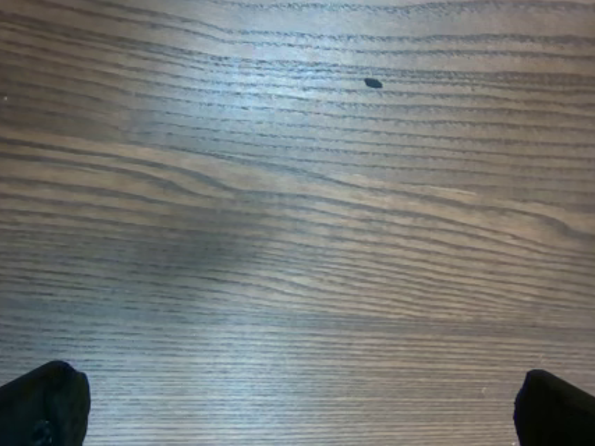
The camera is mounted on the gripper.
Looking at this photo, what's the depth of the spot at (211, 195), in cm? Looks like 19.9 cm.
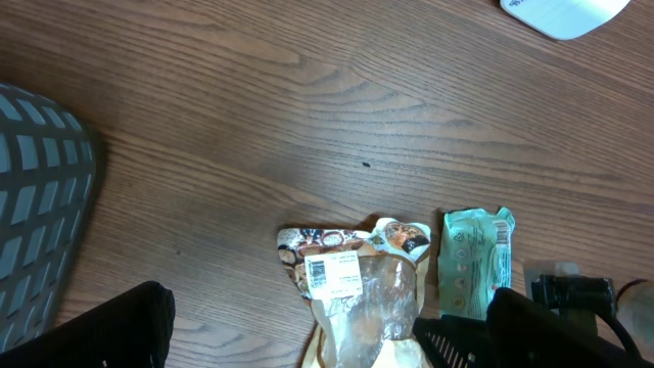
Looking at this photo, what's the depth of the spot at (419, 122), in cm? Looks like 33.5 cm.
